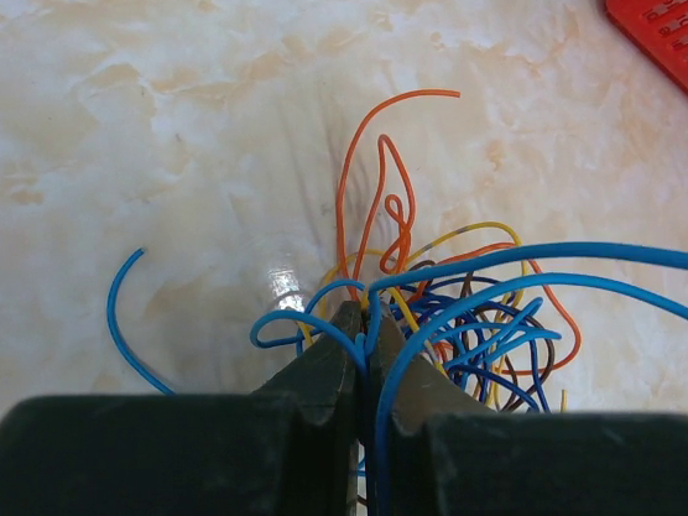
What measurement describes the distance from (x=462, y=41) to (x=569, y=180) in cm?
9.0

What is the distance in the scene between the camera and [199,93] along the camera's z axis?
0.526 feet

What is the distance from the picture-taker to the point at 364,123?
189mm

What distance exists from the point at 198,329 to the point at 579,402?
0.595 feet

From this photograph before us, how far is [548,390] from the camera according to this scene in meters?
0.217

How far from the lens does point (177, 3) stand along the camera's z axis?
16.1cm

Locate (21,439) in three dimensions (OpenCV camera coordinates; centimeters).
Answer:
(-2.2, 1.2, 3.4)

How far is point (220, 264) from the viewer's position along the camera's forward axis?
0.511 ft

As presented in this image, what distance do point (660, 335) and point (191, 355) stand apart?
0.834 ft

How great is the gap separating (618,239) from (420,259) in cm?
13.8

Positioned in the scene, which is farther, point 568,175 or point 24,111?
point 568,175

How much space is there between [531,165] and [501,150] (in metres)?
0.020

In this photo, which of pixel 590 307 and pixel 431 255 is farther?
pixel 590 307

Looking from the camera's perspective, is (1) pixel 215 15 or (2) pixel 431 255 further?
(2) pixel 431 255

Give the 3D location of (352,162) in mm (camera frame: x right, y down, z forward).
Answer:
(3, -36, 184)

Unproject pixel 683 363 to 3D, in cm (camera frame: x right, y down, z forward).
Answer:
(19.8, 6.1, 27.3)

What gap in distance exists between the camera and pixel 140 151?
0.488 ft

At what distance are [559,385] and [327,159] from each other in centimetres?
14.9

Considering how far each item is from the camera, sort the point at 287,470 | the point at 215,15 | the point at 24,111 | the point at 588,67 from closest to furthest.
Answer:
the point at 287,470
the point at 24,111
the point at 215,15
the point at 588,67

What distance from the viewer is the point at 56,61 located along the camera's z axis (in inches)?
5.57

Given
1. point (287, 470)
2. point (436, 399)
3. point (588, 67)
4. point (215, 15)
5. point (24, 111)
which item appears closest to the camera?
point (287, 470)

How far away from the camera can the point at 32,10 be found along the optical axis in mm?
140

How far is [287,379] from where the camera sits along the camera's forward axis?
0.289 feet
